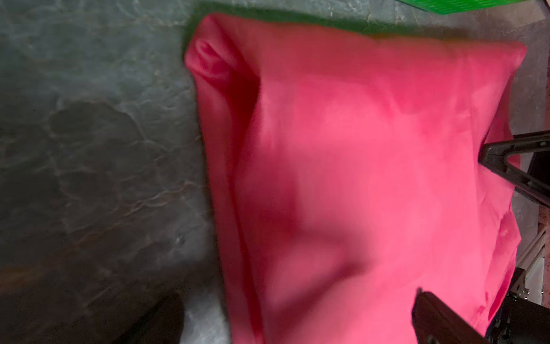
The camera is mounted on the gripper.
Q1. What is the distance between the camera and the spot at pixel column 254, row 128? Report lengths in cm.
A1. 9.1 cm.

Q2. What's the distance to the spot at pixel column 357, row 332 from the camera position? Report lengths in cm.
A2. 11.0 cm.

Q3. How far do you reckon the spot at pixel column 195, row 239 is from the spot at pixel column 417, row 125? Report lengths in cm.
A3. 11.7 cm.

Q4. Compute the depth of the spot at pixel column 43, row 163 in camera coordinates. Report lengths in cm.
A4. 8.1 cm.

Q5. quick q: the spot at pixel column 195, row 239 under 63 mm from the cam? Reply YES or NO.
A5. NO.

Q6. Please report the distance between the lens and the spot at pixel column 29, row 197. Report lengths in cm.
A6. 8.0 cm.

